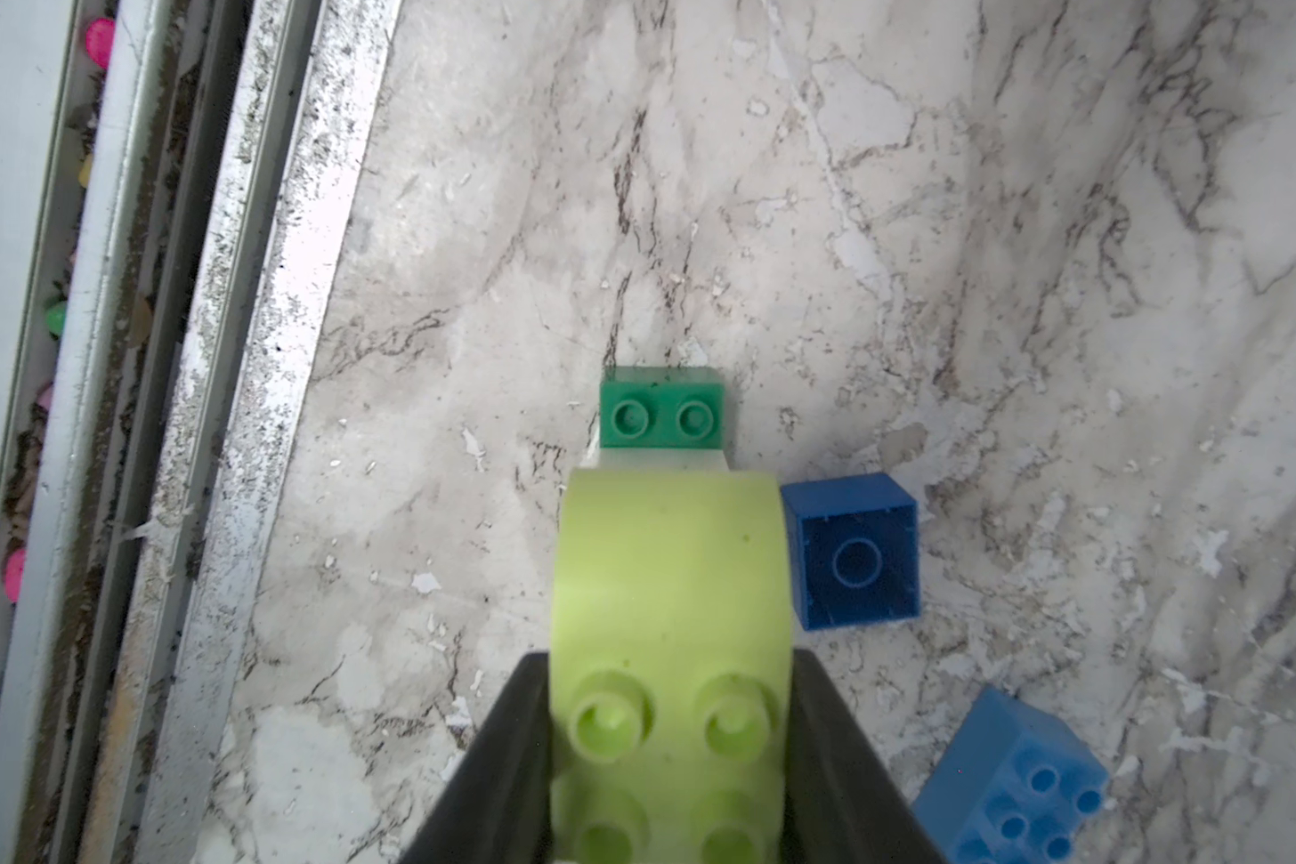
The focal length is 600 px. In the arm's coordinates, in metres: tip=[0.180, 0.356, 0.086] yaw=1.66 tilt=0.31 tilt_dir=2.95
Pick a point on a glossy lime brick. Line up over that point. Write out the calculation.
Glossy lime brick: pixel (671, 561)
Going straight down, the gripper lands at: (655, 692)
Offset right in the image ≈ 0.001 m
Offset up in the image ≈ 0.026 m
Image right, in the arm's axes = (cos(yaw), sin(yaw)) = (cos(1.66), sin(1.66)) = (-0.089, 0.996)
Image up, in the arm's axes = (-sin(yaw), cos(yaw)) = (-0.996, -0.089)
Move = offset right × image right + offset up × image up = 0.001 × (-0.089, 0.996) + 0.026 × (-0.996, -0.089) = (-0.026, -0.001) m
Target = tip + move = (0.180, 0.356) + (-0.026, -0.001) = (0.154, 0.355) m
Distance to move = √((-0.026)² + (-0.001)²) = 0.026 m
Already lined up (within 0.02 m)? 0.026 ≥ 0.02, so no
